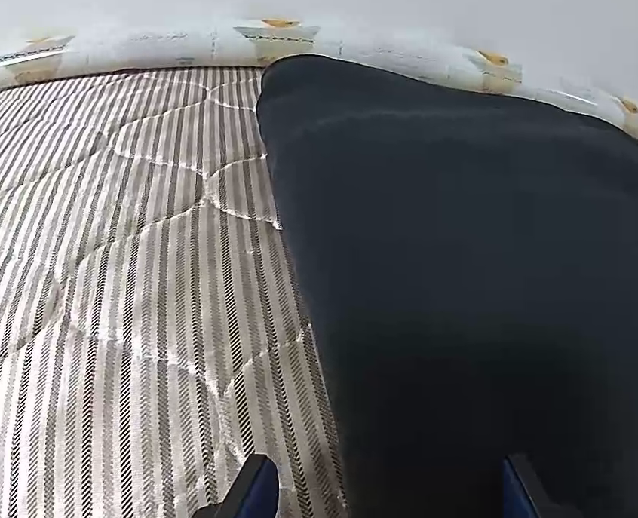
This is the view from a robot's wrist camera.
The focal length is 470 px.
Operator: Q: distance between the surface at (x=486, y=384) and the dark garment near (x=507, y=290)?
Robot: about 0.040 meters
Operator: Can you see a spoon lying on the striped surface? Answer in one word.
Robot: No
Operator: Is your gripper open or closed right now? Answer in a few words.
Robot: It's open.
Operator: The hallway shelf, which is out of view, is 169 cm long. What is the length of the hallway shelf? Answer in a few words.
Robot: 169 cm
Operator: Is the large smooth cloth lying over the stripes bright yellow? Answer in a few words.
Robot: No, it's dark, nearly black.
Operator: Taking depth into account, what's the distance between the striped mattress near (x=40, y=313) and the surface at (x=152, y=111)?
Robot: about 0.221 meters
